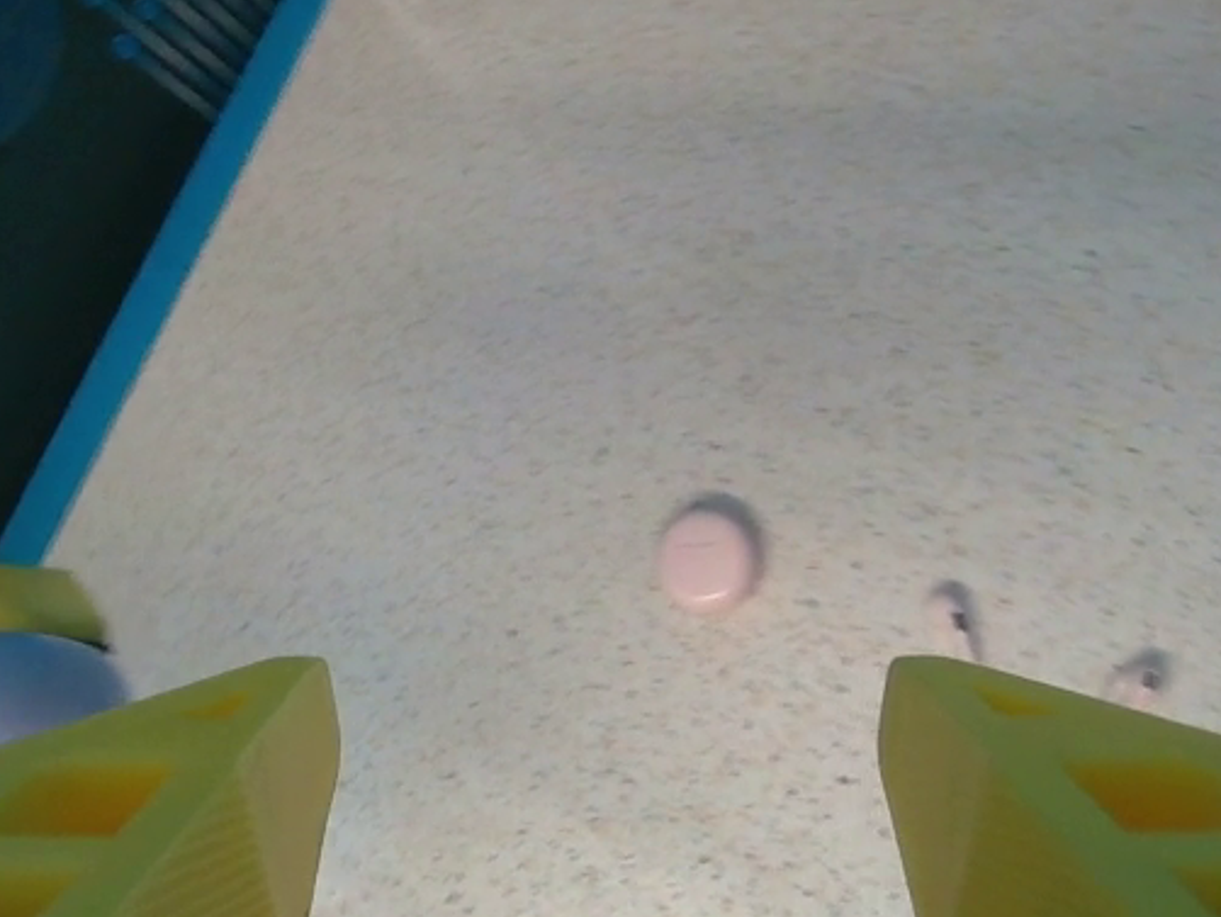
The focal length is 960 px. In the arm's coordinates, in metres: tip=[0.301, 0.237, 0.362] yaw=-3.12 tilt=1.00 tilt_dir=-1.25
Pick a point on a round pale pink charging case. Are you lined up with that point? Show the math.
Round pale pink charging case: pixel (711, 558)
Going straight down, the gripper lands at: (970, 803)
Error right in the image ≈ -0.094 m
Error up in the image ≈ 0.104 m
Image right, in the arm's axes = (cos(yaw), sin(yaw)) = (cos(-3.12), sin(-3.12)) = (-1.000, -0.022)
Image up, in the arm's axes = (-sin(yaw), cos(yaw)) = (0.022, -1.000)
Move = error right · image right + error up · image up = -0.094 · (-1.000, -0.022) + 0.104 · (0.022, -1.000) = (0.096, -0.102) m
Target = tip + move = (0.301, 0.237) + (0.096, -0.102) = (0.397, 0.135) m
Distance to move = √(0.096² + (-0.102)²) = 0.140 m
Lined up (within 0.02 m)? 0.140 ≥ 0.02, so no
